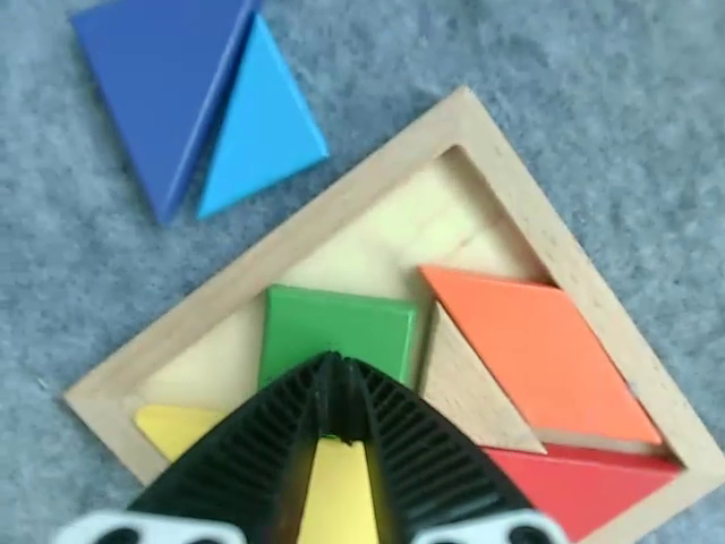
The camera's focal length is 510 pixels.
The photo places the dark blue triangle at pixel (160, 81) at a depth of 0.110m.
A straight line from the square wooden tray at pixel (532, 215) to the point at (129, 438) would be 0.109m long.
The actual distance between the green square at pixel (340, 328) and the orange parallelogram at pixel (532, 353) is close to 0.046m.
